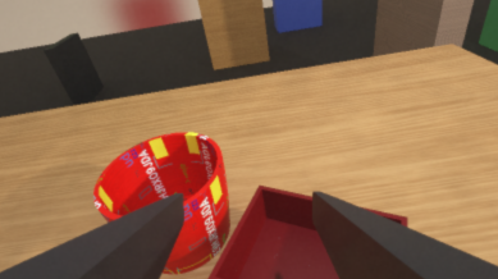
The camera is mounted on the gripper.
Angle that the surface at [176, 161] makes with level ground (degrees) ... 84°
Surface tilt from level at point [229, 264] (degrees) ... 89°
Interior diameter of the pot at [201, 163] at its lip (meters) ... 0.10 meters
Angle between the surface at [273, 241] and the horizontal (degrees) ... 0°
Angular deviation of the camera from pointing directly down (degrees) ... 54°
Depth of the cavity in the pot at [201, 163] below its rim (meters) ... 0.08 meters
